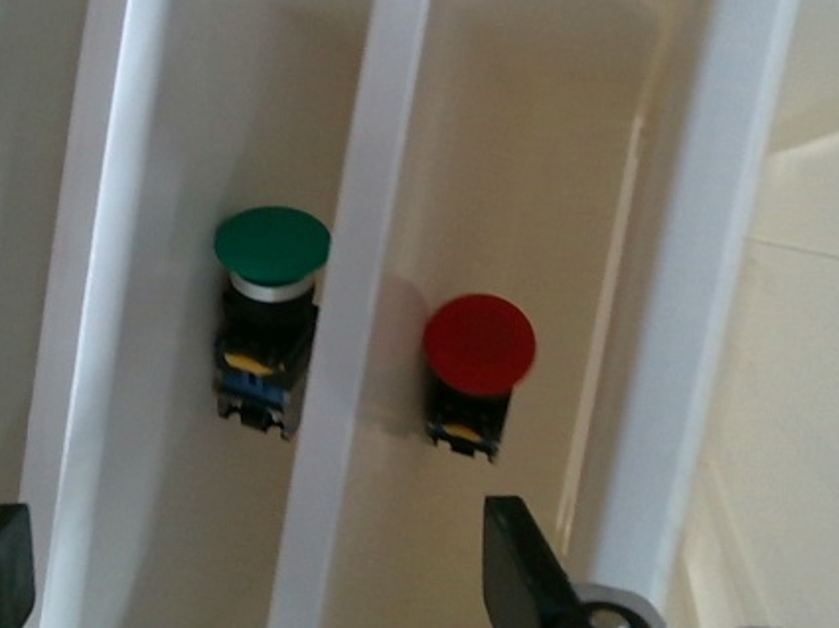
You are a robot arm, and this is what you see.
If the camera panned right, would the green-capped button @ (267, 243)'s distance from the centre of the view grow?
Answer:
yes
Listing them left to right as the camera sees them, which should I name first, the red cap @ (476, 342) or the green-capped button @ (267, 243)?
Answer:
the green-capped button
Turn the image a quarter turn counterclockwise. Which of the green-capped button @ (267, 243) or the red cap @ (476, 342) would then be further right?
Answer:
the red cap
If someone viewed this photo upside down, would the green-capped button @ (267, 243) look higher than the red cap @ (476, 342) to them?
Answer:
no
